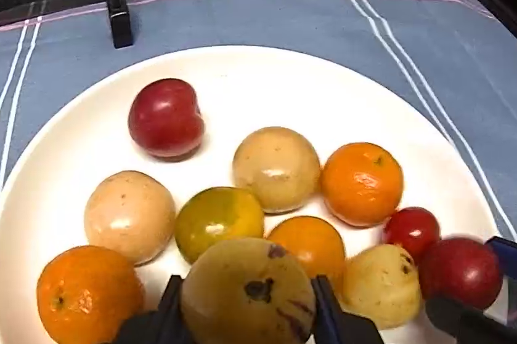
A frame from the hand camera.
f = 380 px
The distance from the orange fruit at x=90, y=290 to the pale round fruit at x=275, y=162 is 102 millimeters.
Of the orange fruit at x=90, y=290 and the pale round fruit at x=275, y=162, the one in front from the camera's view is the orange fruit.
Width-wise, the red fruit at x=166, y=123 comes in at 38 millimeters.
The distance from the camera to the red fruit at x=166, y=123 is 186 millimeters.
